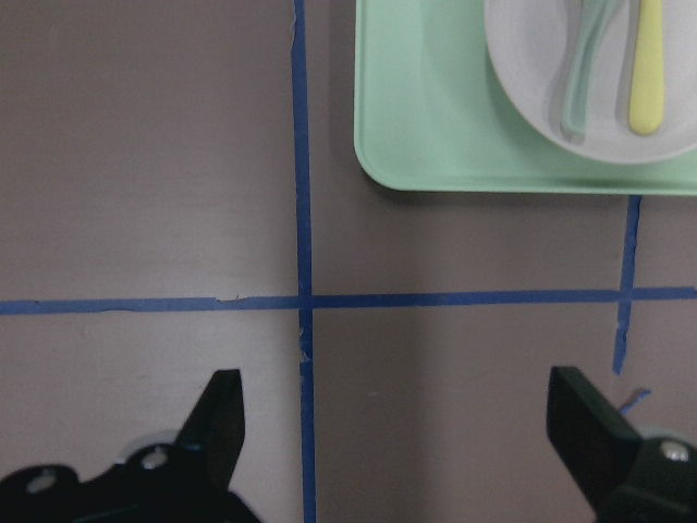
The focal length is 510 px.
- How far off is the plate near 524,53 from the hand's fingertips? Tell me briefly.
- From the end effector fingertips to the plate near 524,53 it is 27.3 centimeters.
